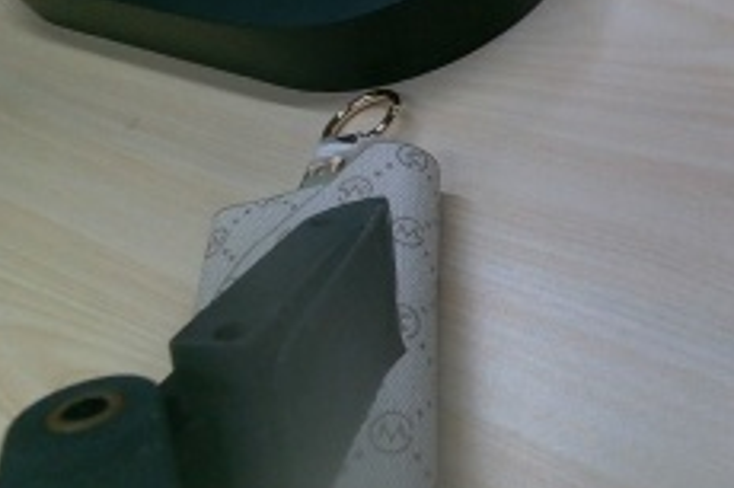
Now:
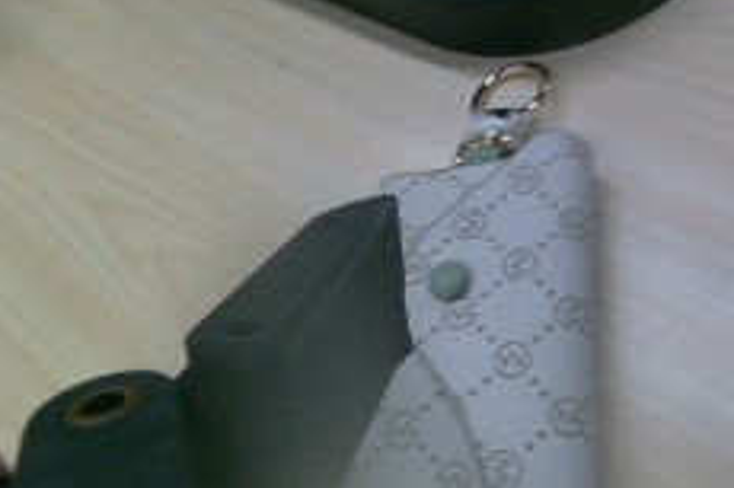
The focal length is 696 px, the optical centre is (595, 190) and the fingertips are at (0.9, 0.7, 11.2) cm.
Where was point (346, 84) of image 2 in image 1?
[196, 135]
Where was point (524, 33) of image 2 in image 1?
[375, 61]
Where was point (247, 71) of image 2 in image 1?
[96, 135]
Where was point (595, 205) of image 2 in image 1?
[439, 217]
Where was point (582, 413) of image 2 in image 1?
[409, 427]
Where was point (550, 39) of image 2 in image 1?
[401, 67]
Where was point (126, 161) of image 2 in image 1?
out of view
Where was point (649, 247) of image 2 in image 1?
[500, 255]
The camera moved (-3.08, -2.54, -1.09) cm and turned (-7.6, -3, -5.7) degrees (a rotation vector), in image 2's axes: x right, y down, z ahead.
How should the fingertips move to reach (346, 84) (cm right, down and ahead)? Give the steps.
Match in image 1: (196, 135)
Lens distortion: small
Corrected for the turn = (196, 135) rotated by (7.6, 3, 5.7) degrees = (246, 6)
Parallax in x = 246 − 346 = -100 px
Pixels from centre = 246 − 595 = -349 px
Depth = (focal length × move right − pixels from centre × move ahead) ÷ parallax = (696 × (-3.08) − (-349) × (-1.09)) ÷ (-100) = (-2143.68 − 380.41) ÷ (-100) = -2524.09 ÷ (-100) = 25.2 cm
Right of the camera = (x − centre x) × depth ÷ focal length = (346 − 595) × 25.2 ÷ 696 = -9.0 cm
Down from the camera = (y − centre y) × depth ÷ focal length = (84 − 190) × 25.2 ÷ 696 = -3.8 cm
From the fingertips = (right, down, depth) − fingertips = (-9.0, -3.8, 25.2) − (0.9, 0.7, 11.2) = (-9.9, -4.5, 14.0) cm
Would the fingertips close on that exact spot? no
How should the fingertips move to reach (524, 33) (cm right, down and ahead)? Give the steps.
Match in image 1: (375, 61)
Lens distortion: small
Corrected for the turn = (375, 61) rotated by (7.6, 3, 5.7) degrees = (426, -55)
Parallax in x = 426 − 524 = -98 px
Pixels from centre = 426 − 595 = -169 px
Depth = (focal length × move right − pixels from centre × move ahead) ÷ parallax = (696 × (-3.08) − (-169) × (-1.09)) ÷ (-98) = (-2143.68 − 184.21) ÷ (-98) = -2327.89 ÷ (-98) = 23.8 cm
Right of the camera = (x − centre x) × depth ÷ focal length = (524 − 595) × 23.8 ÷ 696 = -2.4 cm
Down from the camera = (y − centre y) × depth ÷ focal length = (33 − 190) × 23.8 ÷ 696 = -5.4 cm
From the fingertips = (right, down, depth) − fingertips = (-2.4, -5.4, 23.8) − (0.9, 0.7, 11.2) = (-3.3, -6.1, 12.6) cm
Would the fingertips close on that exact spot? no
